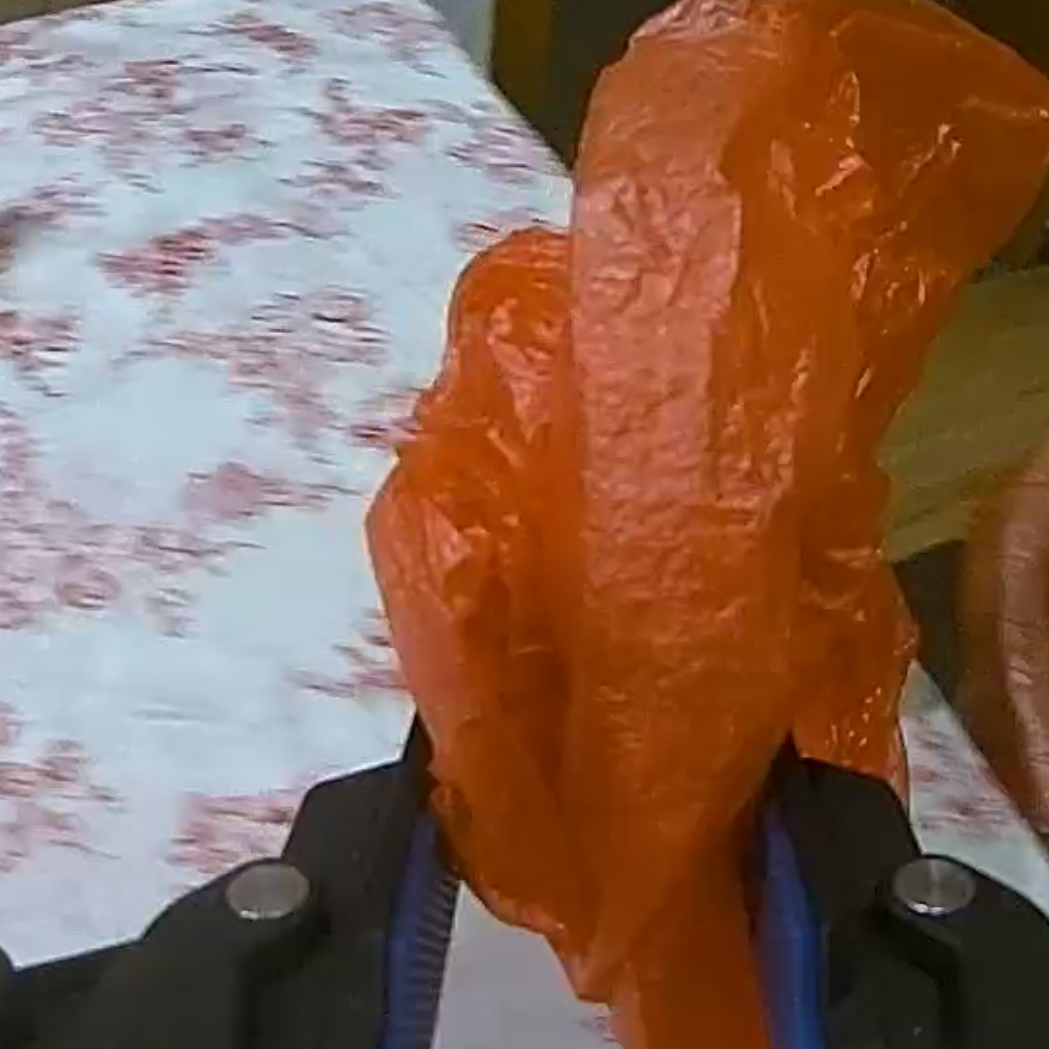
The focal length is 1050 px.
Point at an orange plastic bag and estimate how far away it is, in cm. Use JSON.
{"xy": [695, 486], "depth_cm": 8.6}
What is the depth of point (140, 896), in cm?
17.0
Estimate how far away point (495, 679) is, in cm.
8.9
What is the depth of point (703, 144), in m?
0.101
